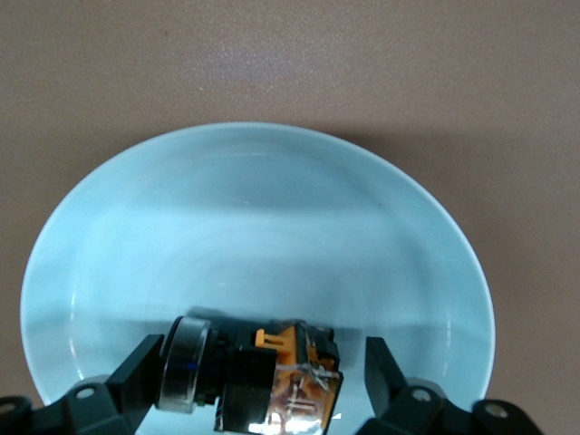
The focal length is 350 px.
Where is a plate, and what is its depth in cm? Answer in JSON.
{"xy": [250, 221], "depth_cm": 13.8}
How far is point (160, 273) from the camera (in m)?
0.145
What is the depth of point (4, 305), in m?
0.156
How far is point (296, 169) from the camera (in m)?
0.128
